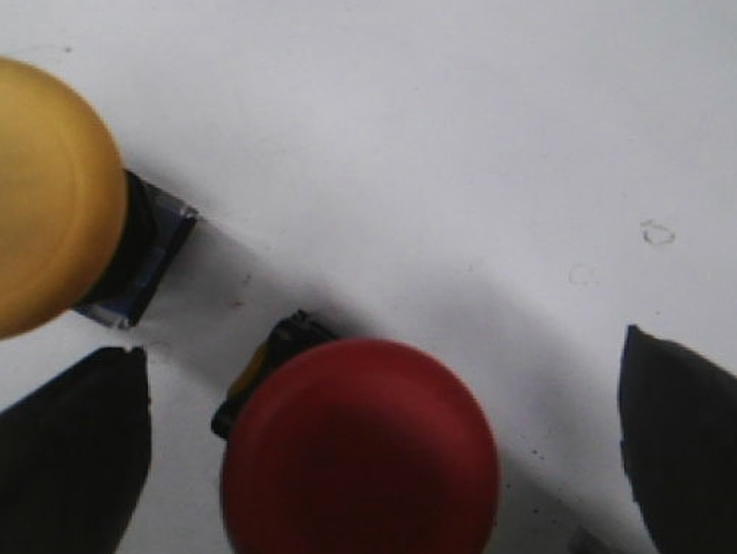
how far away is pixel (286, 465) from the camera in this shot 3.9 in, roughly.
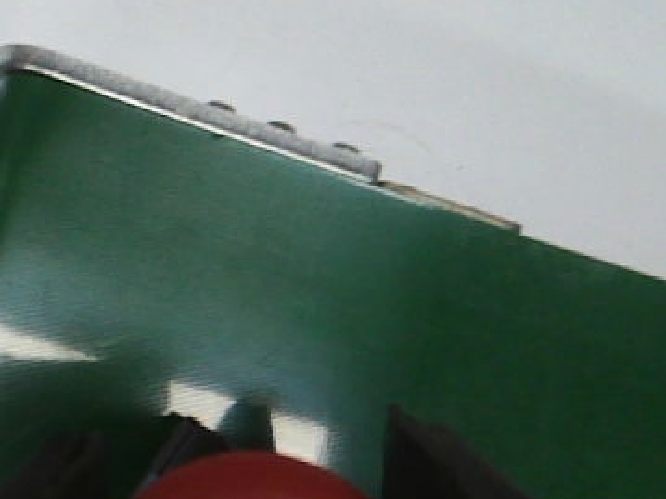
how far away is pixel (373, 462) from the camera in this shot 7.1 in, roughly.
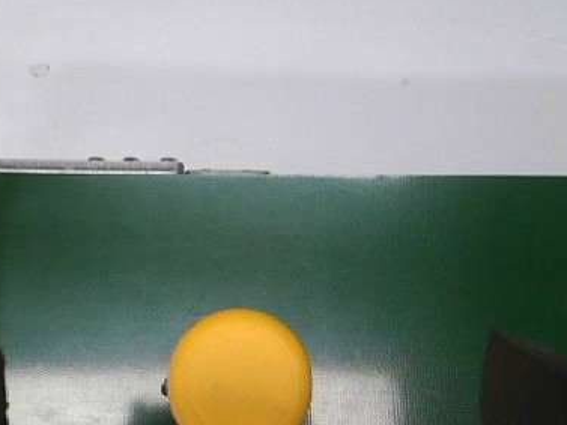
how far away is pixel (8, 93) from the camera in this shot 13.9 in, roughly.
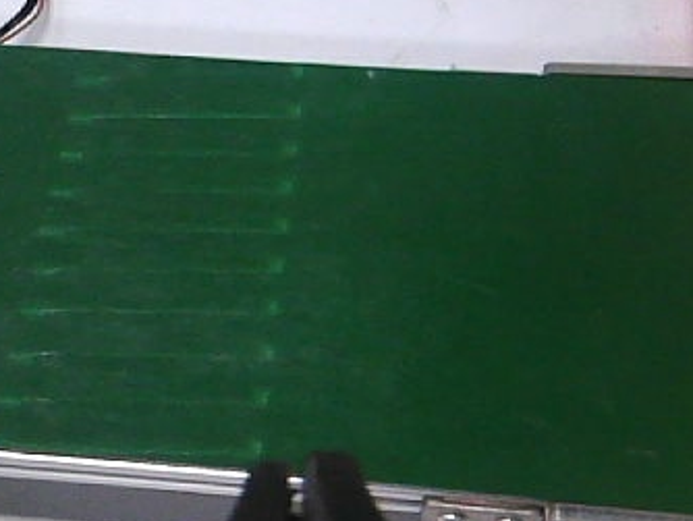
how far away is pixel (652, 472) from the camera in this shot 11.4 in, roughly.
